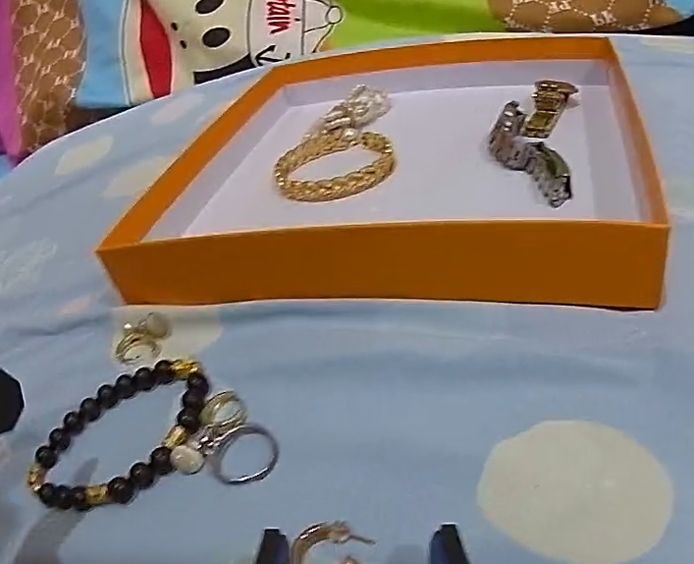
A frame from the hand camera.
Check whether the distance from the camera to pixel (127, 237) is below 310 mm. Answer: Yes.
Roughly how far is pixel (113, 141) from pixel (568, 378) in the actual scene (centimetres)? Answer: 40.4 cm.
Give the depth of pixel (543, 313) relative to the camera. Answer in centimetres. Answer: 18.6 cm.
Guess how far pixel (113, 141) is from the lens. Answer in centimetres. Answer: 45.1 cm.
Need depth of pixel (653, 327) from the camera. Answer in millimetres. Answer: 170 mm.
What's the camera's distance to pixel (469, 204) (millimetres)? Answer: 247 mm.
